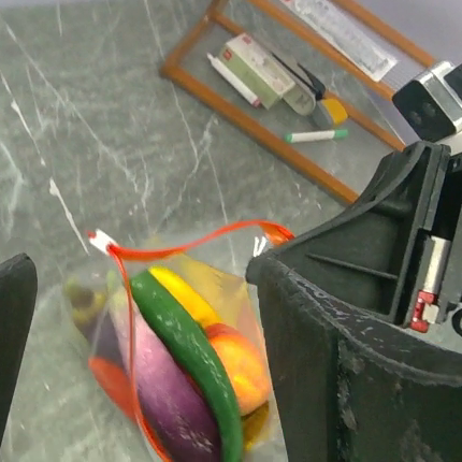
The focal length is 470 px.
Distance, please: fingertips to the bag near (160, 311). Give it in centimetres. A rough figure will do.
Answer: about 20 cm
